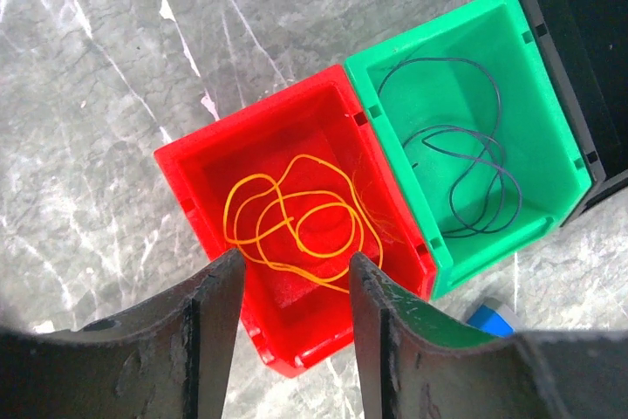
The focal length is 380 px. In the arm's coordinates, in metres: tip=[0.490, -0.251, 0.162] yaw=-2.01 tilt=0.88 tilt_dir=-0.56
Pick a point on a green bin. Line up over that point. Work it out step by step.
Green bin: pixel (433, 92)
Where the gripper would land: (275, 231)
Offset right in the picture ≈ 0.126 m
Offset up in the picture ≈ 0.115 m
Picture right, in the arm's axes = (cos(yaw), sin(yaw)) = (cos(-2.01), sin(-2.01)) = (-0.425, -0.905)
Picture up, in the arm's axes = (-sin(yaw), cos(yaw)) = (0.905, -0.425)
Move = offset right × picture right + offset up × picture up = 0.126 × (-0.425, -0.905) + 0.115 × (0.905, -0.425) = (0.051, -0.163) m
Goal = tip + move = (0.490, -0.251) + (0.051, -0.163) = (0.541, -0.414) m
Length of the move = √(0.051² + (-0.163)²) = 0.171 m
Already lined up (within 0.02 m)? 0.171 ≥ 0.02, so no
